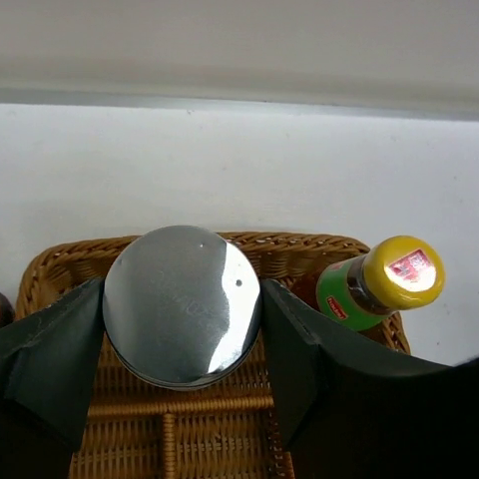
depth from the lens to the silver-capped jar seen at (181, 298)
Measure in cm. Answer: That's 14.3 centimetres.
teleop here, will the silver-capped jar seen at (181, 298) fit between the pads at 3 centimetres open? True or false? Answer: False
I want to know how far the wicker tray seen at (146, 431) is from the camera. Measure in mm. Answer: It's roughly 305 millimetres from the lens.
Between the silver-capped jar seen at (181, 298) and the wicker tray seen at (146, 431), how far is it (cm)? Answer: About 20.9 centimetres apart.
